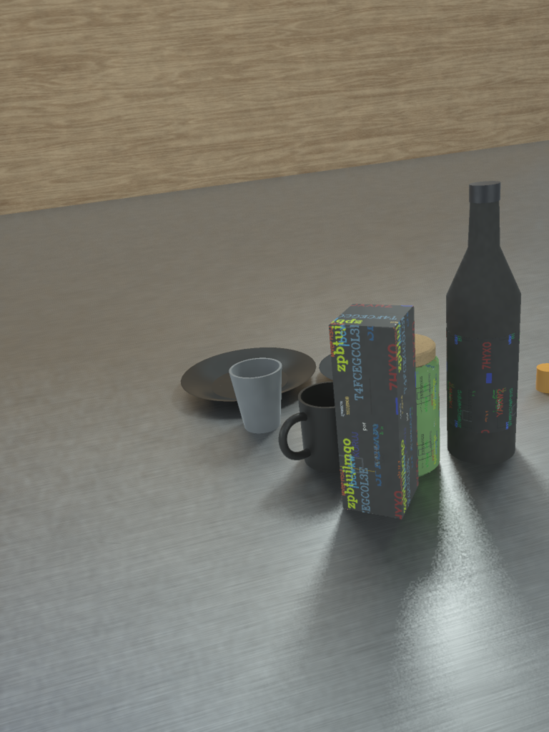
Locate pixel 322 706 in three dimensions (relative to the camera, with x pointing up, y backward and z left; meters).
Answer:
(-0.240, -0.447, -0.034)

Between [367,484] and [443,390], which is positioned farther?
[443,390]

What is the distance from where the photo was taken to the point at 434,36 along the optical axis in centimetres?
393.6

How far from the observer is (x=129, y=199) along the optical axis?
12.214 feet

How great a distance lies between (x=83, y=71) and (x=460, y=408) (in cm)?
352.0

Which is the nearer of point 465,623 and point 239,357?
point 465,623

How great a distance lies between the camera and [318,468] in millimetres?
735

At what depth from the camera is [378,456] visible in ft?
2.028

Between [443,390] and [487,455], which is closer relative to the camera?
[487,455]

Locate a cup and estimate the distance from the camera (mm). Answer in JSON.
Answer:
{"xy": [258, 393], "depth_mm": 808}

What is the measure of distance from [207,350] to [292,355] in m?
0.191

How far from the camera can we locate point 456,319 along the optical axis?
66.8cm

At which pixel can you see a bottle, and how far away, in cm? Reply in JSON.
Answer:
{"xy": [482, 340], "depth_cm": 65.7}

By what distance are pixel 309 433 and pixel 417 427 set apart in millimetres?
123

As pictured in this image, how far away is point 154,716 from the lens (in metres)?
0.455

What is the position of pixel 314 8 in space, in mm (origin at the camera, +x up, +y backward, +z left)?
(2084, -3713, -231)

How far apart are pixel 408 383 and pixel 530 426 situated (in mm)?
252

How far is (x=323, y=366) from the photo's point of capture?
3.226 feet

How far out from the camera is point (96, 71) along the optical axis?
139.42 inches
